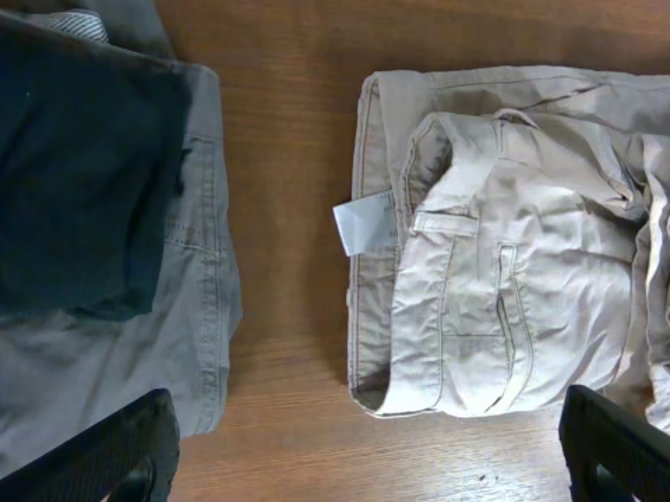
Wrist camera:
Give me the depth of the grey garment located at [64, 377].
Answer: 24.3 cm
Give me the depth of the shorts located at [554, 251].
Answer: 32.9 cm
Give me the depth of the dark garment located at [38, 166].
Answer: 21.4 cm
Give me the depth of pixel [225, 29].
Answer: 30.3 cm
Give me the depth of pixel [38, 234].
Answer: 20.8 cm
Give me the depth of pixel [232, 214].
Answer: 31.1 cm
